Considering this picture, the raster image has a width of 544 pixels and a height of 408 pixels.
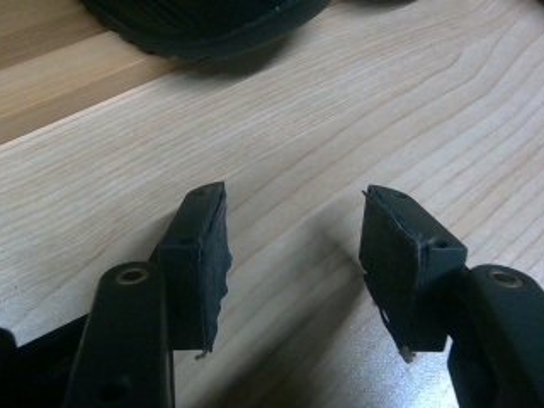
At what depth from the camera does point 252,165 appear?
12.4 centimetres

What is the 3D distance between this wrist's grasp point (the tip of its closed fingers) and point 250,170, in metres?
0.025

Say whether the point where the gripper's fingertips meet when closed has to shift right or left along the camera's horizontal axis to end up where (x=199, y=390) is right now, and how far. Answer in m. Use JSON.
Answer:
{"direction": "left", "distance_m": 0.024}

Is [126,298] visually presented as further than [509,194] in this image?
No

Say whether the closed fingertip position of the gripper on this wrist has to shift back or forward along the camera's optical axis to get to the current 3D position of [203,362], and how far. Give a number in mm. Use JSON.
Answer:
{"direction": "back", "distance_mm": 20}

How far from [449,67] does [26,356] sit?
173 millimetres

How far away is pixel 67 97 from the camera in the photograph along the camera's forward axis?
0.120 meters

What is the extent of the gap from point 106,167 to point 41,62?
4.4 cm

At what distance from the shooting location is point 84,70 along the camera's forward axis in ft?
0.403

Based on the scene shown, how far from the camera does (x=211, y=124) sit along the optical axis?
13.0 centimetres

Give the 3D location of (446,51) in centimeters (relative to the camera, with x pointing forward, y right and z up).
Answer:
(16.2, 7.6, 6.6)

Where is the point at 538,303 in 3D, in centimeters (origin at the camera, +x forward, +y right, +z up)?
(6.1, 4.4, -1.6)

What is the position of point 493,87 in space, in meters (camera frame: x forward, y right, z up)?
(0.155, 0.092, 0.048)

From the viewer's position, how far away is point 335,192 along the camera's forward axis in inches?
4.81

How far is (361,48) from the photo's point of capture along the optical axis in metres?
0.157

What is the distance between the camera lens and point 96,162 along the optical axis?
0.118m

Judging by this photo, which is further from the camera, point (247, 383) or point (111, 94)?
point (111, 94)

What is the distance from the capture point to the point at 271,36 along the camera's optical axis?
117mm

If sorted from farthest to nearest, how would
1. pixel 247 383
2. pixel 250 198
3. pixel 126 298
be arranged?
pixel 250 198 → pixel 247 383 → pixel 126 298

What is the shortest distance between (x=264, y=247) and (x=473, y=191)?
76 millimetres

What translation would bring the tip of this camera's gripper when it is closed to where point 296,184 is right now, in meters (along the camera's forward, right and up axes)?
(0.008, 0.002, 0.014)

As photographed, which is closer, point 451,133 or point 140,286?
point 140,286

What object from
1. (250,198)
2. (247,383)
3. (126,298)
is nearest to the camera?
(126,298)

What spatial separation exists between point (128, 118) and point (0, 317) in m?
0.071

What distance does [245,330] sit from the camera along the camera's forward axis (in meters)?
0.099

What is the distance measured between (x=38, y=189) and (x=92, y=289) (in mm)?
38

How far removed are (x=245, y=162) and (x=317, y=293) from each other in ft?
0.160
